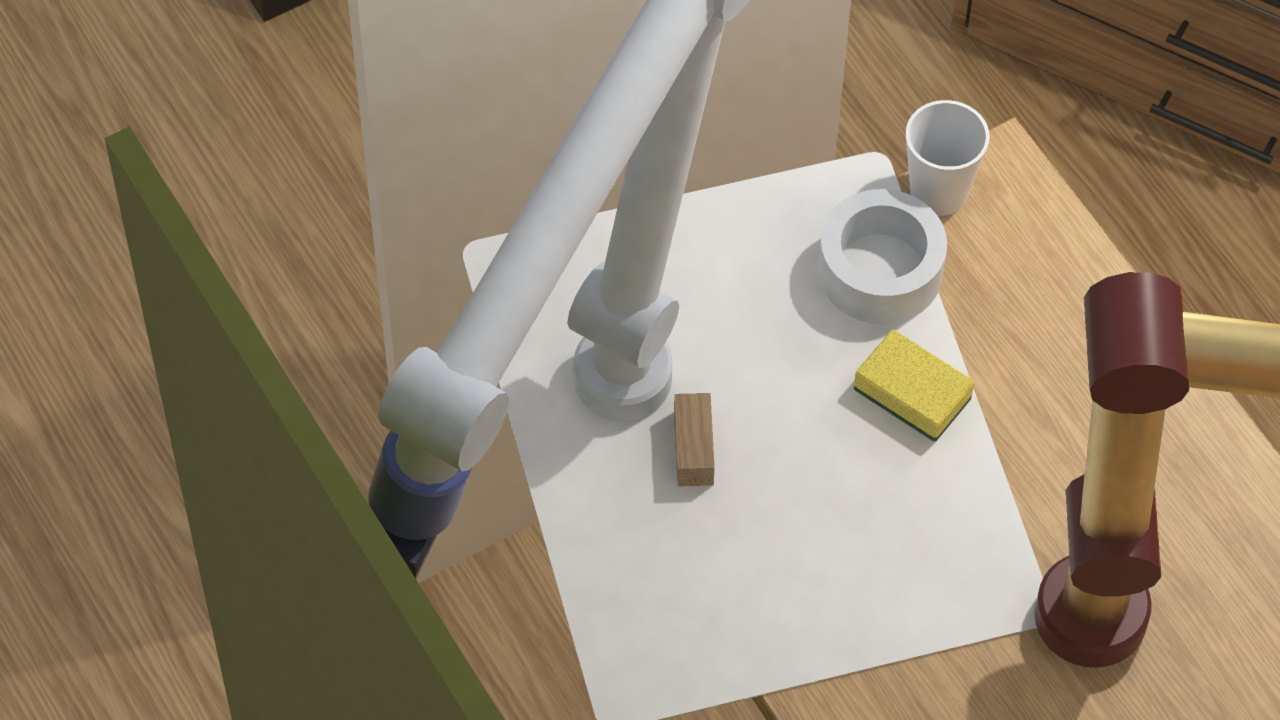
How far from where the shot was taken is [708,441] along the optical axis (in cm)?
300.7

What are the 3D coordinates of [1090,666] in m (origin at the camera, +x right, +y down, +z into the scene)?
(0.374, 0.254, 2.932)

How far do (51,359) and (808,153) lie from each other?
992mm

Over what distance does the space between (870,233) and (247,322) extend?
872mm

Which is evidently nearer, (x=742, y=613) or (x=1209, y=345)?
(x=1209, y=345)

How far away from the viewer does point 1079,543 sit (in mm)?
2801

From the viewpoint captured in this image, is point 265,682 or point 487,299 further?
point 265,682

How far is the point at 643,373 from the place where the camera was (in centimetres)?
302.7

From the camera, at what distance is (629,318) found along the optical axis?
115.87 inches

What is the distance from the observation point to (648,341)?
9.687 ft

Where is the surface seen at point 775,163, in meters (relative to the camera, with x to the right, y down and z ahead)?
(0.140, -0.203, 3.654)

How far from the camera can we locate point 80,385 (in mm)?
4101

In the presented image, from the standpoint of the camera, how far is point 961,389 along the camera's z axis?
3037mm

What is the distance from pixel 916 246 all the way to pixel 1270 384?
0.59m

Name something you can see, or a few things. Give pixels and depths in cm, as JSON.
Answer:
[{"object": "block", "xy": [694, 439], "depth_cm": 300.8}]

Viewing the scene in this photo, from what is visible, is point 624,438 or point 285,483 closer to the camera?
point 285,483

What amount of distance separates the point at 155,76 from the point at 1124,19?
46.30 inches

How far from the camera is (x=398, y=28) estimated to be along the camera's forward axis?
308.6 cm
